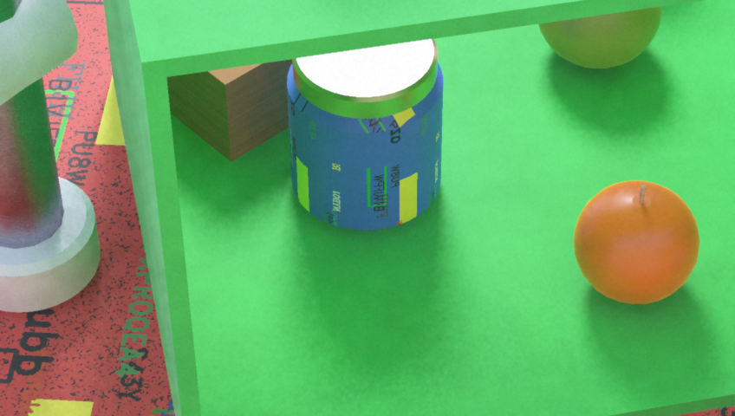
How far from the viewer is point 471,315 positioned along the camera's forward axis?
1046 mm

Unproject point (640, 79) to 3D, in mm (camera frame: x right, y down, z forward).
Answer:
(156, -74, 1173)

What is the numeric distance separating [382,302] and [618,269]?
12.4cm

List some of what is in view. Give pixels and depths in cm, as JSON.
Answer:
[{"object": "jar", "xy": [367, 133], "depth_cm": 103.2}]

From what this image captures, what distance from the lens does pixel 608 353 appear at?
1027mm

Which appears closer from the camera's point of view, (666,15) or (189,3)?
(189,3)

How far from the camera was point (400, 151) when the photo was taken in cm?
104.6

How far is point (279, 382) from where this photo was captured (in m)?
1.01

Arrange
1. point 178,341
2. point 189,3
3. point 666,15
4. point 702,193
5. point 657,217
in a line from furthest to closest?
point 666,15 → point 702,193 → point 657,217 → point 178,341 → point 189,3

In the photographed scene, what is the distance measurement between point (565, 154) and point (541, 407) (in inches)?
7.15

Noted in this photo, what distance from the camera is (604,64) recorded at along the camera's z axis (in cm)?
115.7

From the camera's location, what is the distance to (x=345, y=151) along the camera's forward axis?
3.419 feet

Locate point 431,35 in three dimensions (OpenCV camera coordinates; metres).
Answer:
(0.025, -0.067, 0.803)

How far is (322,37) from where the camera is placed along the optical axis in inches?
31.18

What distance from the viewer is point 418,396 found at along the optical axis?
1008 mm

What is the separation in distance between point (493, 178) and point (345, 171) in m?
0.10

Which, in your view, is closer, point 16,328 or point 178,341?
point 178,341

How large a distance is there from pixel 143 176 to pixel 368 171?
0.488 ft
